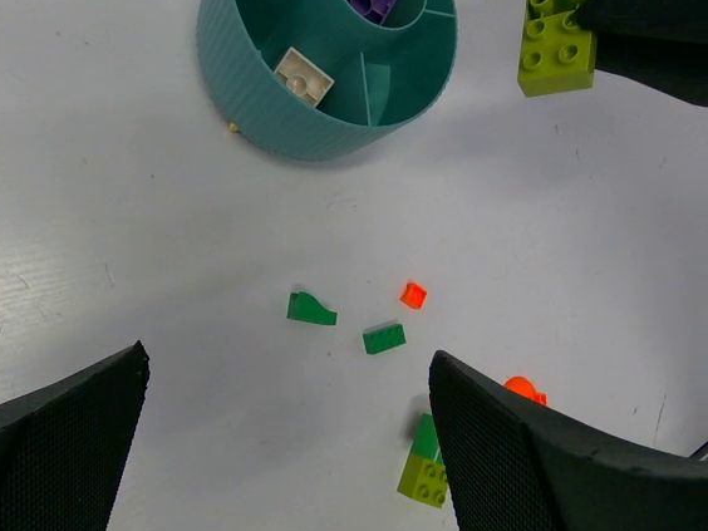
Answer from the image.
Operator: Compared with the green brick near (559, 50), is the lime brick near (424, 483) closer to the camera or farther from it? Return JSON.
Robot: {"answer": "farther"}
Operator: Picture-wise, does getting the lime brick near (424, 483) to the green brick near (559, 50) require moving it down or up? Return JSON.
Robot: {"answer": "up"}
Operator: Which horizontal way, in image terms, does the lime brick near (424, 483) need to be moved to align with the gripper? Return JSON.
Robot: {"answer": "left"}
Operator: From the camera's view, to reach the green brick near (559, 50), which way must the lime brick near (424, 483) travel horizontally? Return JSON.
Robot: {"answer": "right"}
